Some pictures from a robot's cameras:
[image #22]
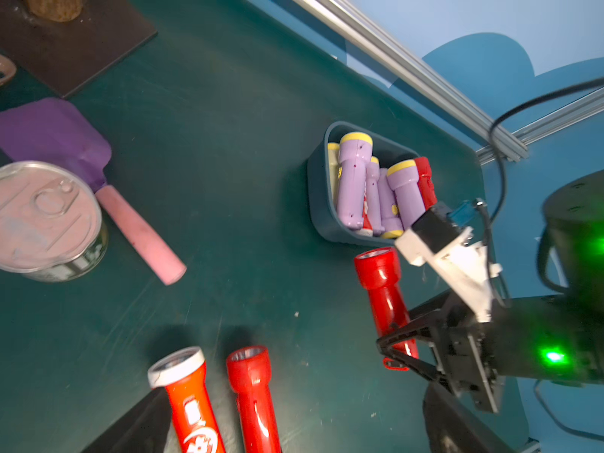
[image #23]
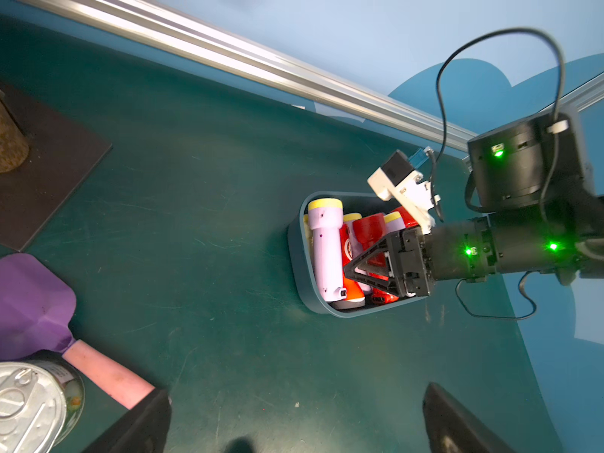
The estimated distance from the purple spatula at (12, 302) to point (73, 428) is 0.12 m.
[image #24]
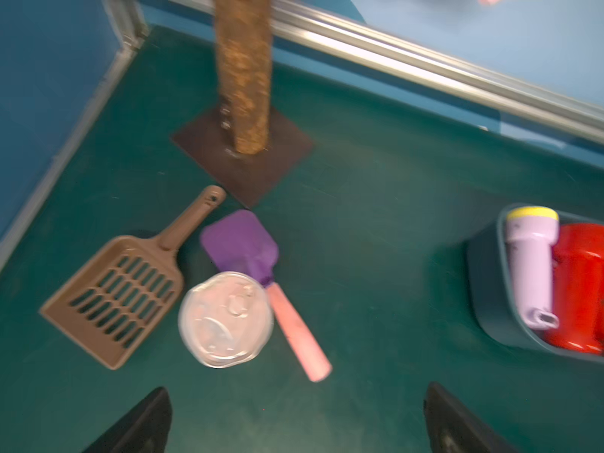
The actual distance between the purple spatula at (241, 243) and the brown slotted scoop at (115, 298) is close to 0.14 m.
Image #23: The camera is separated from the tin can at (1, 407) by 0.16 m.
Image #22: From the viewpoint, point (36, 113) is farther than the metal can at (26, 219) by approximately 0.05 m.
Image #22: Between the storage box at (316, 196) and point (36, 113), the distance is 0.30 m.
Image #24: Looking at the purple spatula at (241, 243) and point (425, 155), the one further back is point (425, 155).
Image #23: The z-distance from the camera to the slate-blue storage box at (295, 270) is 0.35 m.
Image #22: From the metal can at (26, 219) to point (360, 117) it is 0.49 m.
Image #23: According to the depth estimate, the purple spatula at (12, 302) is 0.21 m from the camera.
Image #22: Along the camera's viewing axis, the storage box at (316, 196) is 0.36 m out.
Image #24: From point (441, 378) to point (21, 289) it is 0.46 m.
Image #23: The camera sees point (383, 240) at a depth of 0.28 m.
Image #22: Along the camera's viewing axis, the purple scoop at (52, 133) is 0.23 m out.
